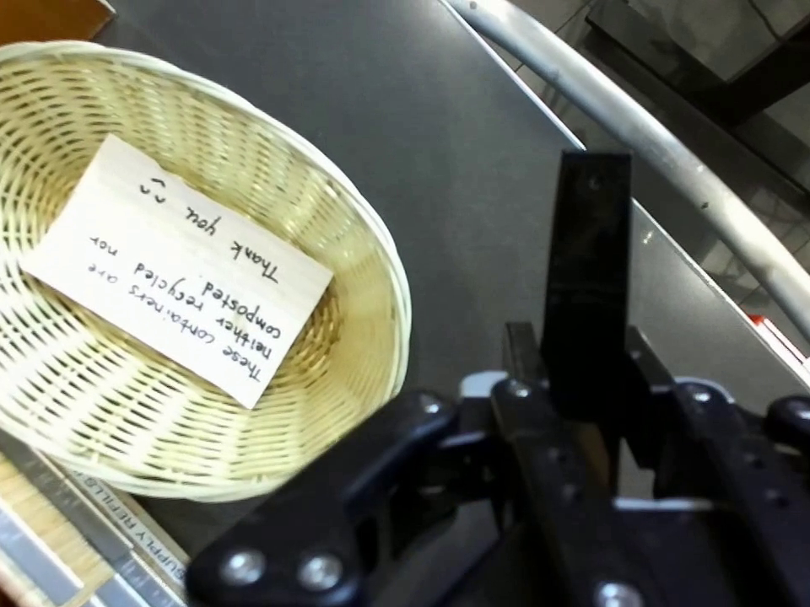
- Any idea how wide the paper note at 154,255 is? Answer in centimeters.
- 7.4cm
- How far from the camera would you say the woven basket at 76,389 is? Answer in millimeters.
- 276mm
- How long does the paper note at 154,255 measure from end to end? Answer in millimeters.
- 124mm
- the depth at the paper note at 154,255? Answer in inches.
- 11.7in
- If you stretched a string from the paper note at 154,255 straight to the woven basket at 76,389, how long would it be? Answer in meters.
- 0.069m
